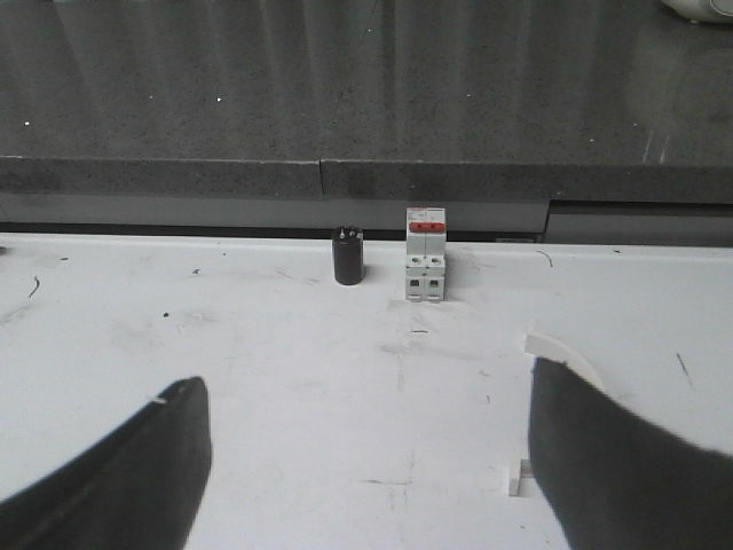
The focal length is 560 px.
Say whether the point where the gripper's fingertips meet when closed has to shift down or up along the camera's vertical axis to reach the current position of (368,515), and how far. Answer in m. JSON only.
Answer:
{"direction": "down", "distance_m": 0.130}

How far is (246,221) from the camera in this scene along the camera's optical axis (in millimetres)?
609

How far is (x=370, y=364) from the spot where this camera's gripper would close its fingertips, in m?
0.351

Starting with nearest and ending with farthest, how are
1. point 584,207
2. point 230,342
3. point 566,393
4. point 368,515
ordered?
1. point 566,393
2. point 368,515
3. point 230,342
4. point 584,207

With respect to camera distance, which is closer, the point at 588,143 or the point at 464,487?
the point at 464,487

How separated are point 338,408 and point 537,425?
33.0 centimetres

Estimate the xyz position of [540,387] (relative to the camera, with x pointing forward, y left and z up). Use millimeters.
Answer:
(113, -35, -25)

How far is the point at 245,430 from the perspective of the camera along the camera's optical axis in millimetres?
418

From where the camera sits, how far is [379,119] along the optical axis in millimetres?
608

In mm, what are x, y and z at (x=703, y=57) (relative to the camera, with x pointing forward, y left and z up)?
(715, -429, 256)

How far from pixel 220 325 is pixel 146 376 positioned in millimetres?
75

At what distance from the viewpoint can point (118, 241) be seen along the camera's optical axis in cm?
61.6

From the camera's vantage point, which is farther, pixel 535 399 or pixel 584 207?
pixel 584 207

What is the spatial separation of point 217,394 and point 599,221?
0.401 metres

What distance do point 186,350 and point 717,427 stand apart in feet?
1.356

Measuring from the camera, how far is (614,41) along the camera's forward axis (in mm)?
772

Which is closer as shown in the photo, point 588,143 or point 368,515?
point 368,515

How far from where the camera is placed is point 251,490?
1.247ft

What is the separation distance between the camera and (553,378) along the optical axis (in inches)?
4.19

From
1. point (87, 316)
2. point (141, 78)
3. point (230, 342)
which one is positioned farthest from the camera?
point (141, 78)

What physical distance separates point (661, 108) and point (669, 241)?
144 mm

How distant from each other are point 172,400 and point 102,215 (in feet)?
1.906

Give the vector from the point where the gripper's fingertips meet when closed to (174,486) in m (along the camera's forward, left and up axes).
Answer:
(-0.020, 0.035, -0.006)

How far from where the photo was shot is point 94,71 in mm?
760

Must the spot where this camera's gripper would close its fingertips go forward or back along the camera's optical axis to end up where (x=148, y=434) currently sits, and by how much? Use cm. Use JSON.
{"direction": "back", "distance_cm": 2.7}

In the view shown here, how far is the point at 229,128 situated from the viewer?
1.988 feet

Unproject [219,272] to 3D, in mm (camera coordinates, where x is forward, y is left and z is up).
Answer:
(568, 144, -10)
